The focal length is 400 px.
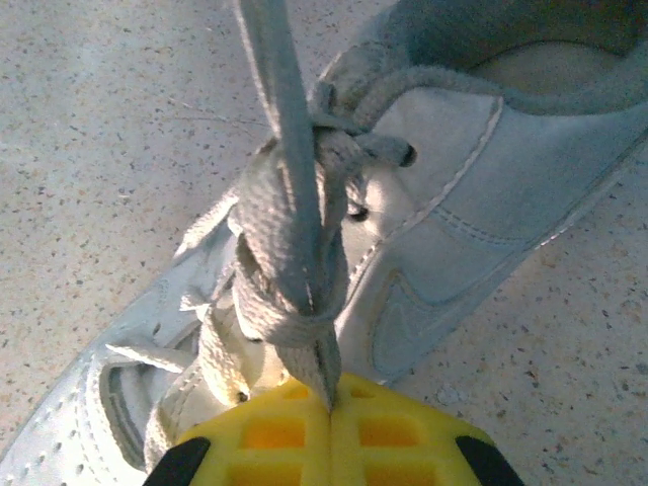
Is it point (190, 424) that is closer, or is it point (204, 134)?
point (190, 424)

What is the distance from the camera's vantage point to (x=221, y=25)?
247 millimetres

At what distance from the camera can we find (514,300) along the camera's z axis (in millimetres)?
160

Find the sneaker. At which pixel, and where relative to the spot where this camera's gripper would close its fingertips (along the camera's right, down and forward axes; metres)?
(476,203), offset (0.028, -0.043, -0.016)

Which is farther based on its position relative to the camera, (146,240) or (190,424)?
(146,240)

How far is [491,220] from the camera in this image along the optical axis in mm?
81

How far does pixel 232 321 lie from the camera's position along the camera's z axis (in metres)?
0.088

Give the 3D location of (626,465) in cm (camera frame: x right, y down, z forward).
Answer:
(10.4, 7.5, 13.6)

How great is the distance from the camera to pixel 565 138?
0.252ft

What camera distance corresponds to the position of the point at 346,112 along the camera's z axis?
7.2 cm

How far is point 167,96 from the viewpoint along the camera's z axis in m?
0.233

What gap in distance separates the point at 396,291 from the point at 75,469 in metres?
0.095

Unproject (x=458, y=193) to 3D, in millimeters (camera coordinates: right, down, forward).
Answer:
(25, -10, 75)

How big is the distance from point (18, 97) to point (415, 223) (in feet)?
0.972

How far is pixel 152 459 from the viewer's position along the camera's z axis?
0.091m

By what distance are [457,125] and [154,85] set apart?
224 mm

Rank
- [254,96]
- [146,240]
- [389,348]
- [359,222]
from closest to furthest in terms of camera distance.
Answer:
1. [359,222]
2. [389,348]
3. [146,240]
4. [254,96]

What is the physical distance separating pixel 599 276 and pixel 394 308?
0.117 m
